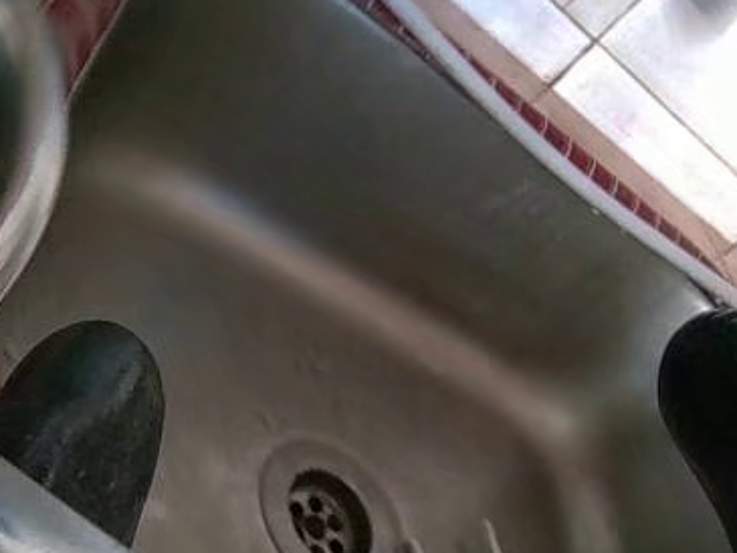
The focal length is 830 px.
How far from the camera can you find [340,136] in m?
0.408

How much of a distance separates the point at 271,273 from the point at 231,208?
0.042 metres

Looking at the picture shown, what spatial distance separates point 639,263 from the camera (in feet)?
1.512

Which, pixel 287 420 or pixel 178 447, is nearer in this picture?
pixel 178 447

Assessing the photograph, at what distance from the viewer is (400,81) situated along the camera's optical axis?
0.391m

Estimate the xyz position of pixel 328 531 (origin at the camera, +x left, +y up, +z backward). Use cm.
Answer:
(1.9, -12.1, -37.7)

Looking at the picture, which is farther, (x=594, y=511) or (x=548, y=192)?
(x=594, y=511)

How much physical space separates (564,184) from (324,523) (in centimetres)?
21.3

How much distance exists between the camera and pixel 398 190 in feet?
1.413

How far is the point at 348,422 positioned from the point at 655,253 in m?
0.197

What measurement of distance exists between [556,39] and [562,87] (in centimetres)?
3.1

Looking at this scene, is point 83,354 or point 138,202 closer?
point 83,354

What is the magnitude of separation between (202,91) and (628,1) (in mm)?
251

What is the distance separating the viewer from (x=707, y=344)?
0.306 feet

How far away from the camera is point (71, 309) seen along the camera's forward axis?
0.340 metres

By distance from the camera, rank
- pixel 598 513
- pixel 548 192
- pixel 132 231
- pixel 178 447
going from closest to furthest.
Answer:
1. pixel 178 447
2. pixel 132 231
3. pixel 548 192
4. pixel 598 513

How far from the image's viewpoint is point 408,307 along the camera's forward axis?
0.483 metres

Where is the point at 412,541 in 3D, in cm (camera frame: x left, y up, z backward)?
(-2.2, -13.4, -40.2)

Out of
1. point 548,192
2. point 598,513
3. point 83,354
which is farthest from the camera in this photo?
point 598,513

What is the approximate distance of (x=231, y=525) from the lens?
337 mm

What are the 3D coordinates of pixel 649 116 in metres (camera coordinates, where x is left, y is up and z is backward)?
(-0.175, 0.100, -0.509)

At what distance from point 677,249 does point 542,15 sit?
0.504 ft

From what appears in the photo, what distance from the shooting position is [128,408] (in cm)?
9.1
